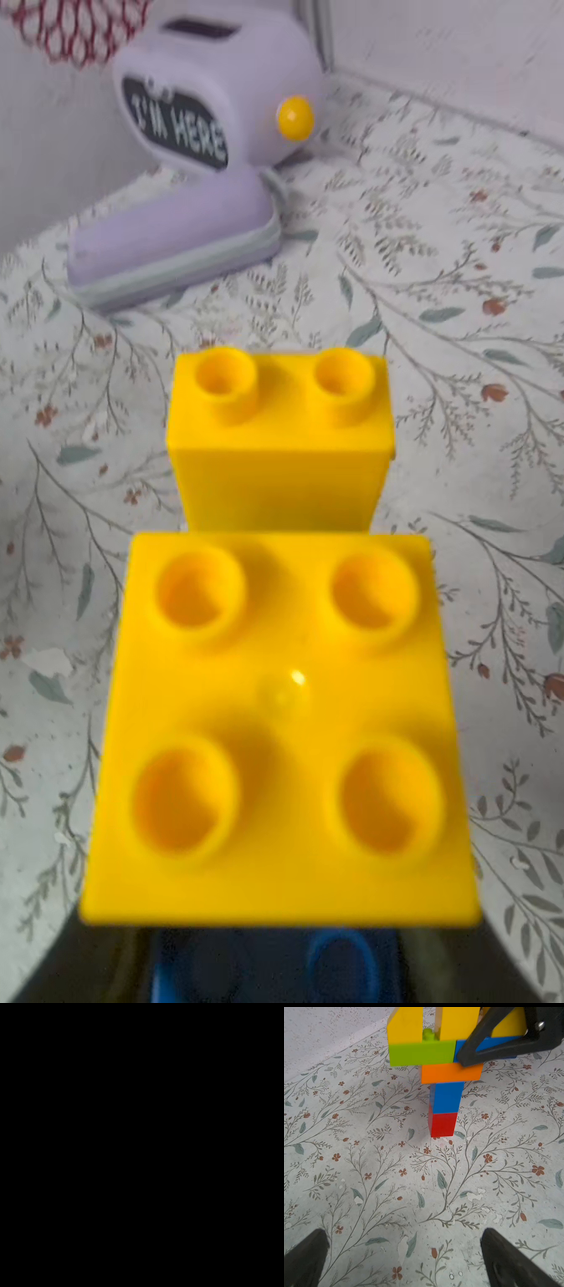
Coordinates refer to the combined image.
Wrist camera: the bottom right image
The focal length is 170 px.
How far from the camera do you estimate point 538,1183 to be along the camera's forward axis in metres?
0.265

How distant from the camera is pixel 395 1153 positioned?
0.300 metres

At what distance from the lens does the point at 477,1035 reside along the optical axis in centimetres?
13.1

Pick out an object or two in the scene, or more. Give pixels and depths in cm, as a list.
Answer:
- blue brick (494, 1044): 14.1 cm

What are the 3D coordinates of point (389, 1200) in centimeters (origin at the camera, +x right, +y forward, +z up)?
(-5.6, 25.9, -7.9)

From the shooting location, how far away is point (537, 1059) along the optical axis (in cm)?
39.9

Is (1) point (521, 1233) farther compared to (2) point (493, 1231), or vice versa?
(1) point (521, 1233)

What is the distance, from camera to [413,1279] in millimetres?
211

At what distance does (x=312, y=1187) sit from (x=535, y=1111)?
42.3 centimetres

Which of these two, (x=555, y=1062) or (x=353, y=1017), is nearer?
(x=555, y=1062)

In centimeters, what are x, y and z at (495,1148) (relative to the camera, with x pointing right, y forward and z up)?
(12.0, 29.6, -0.2)

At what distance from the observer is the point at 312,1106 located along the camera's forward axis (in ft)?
1.221

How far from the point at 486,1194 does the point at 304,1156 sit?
1.099 ft

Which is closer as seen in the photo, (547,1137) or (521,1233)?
(521,1233)

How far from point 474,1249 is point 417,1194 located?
0.332ft

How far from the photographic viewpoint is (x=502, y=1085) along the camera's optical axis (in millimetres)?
366

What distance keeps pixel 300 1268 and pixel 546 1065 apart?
50.3cm

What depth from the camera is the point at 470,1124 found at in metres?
0.323
